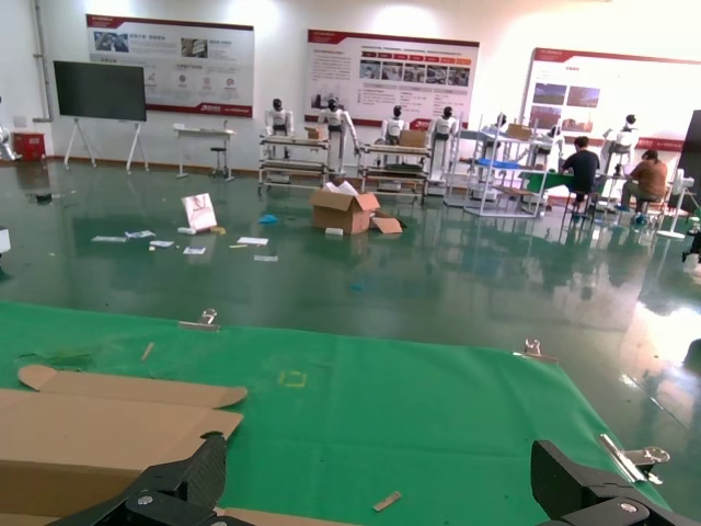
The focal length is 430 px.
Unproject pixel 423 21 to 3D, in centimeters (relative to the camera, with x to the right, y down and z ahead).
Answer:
(119.4, -413.9, 721.3)

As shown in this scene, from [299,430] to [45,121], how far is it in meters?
9.058

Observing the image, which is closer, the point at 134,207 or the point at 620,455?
the point at 620,455

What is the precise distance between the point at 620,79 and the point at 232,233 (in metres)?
6.587

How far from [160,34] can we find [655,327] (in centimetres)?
810.2

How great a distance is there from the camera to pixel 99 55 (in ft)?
23.752

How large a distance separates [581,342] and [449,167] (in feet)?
16.761

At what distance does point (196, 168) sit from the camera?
7748 mm

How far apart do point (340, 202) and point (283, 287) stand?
1.628 metres

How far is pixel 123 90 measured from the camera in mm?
7066

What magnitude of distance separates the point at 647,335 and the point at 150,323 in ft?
10.574

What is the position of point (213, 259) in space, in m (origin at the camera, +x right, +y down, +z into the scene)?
(-1.100, -0.052, 3.376)

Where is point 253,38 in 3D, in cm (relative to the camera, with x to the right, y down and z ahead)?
(-169.0, -386.3, 725.5)

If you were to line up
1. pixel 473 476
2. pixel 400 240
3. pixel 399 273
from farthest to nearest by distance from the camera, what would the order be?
pixel 400 240, pixel 399 273, pixel 473 476

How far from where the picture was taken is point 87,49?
721.5cm

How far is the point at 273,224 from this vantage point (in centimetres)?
460.7

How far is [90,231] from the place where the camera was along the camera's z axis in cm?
374.0

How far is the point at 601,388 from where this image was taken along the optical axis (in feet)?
7.281

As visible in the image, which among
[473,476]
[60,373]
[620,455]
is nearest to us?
[473,476]

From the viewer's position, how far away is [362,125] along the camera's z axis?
768.8 cm

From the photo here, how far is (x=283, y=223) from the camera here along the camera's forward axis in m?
4.700

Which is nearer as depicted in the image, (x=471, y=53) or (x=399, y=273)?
(x=399, y=273)
